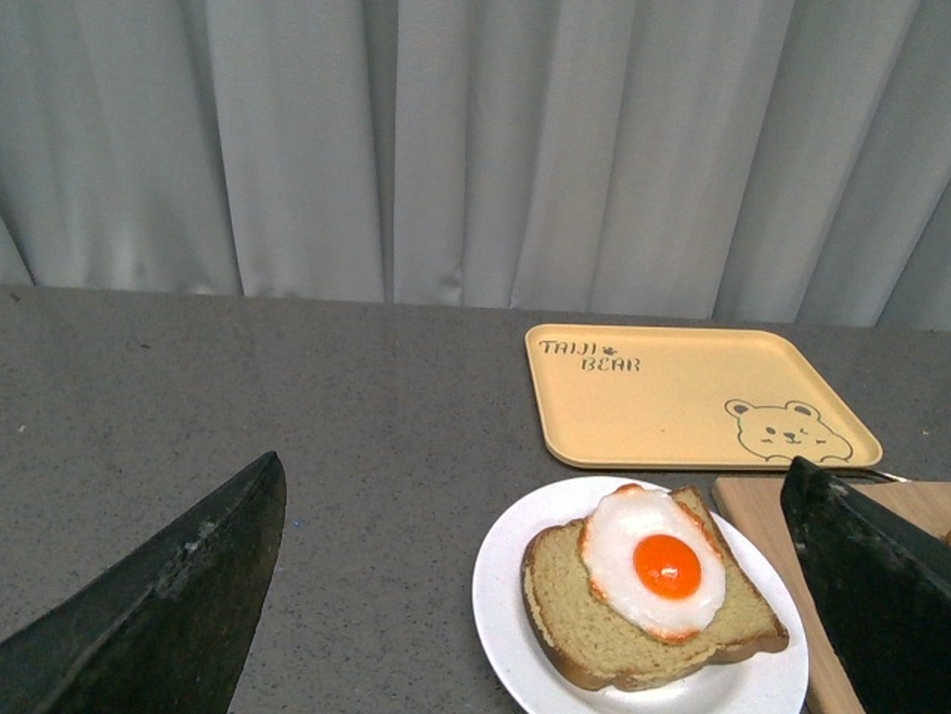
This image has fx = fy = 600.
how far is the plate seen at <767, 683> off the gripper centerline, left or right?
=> 15.5 centimeters right, more or less.
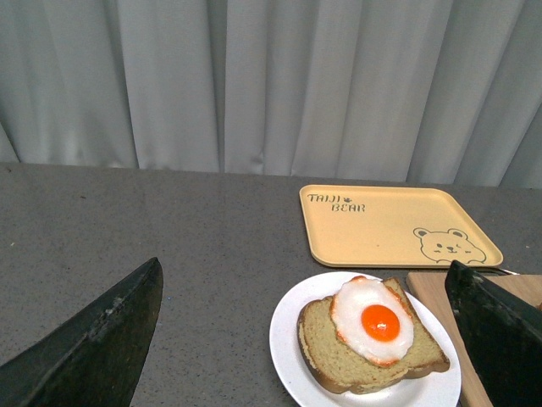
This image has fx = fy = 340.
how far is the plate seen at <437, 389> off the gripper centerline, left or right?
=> 15.5 centimeters right, more or less.
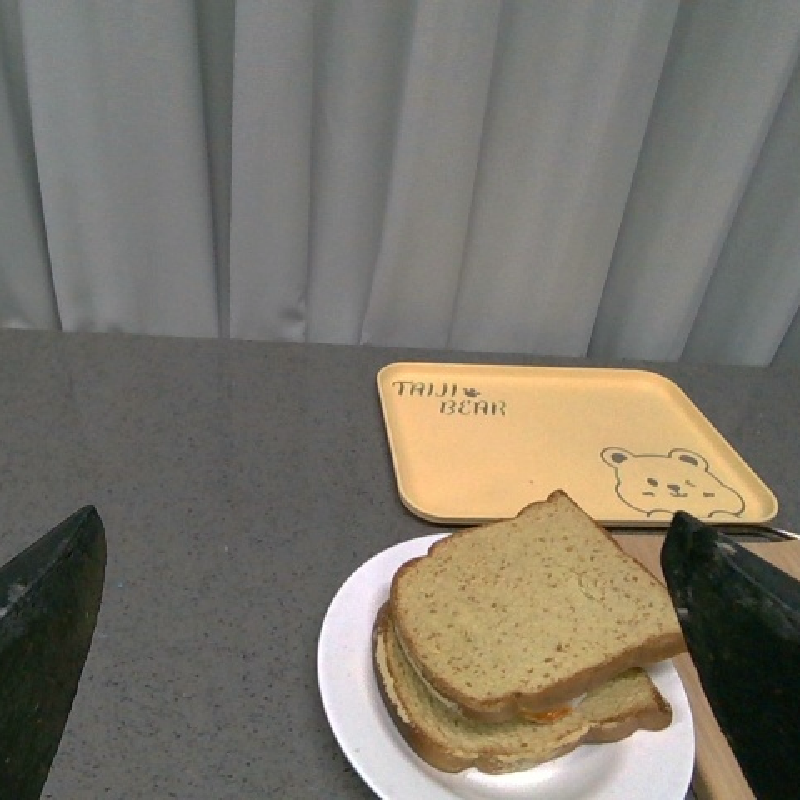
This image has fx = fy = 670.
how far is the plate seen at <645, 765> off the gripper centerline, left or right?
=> 15.4 centimeters right, more or less.
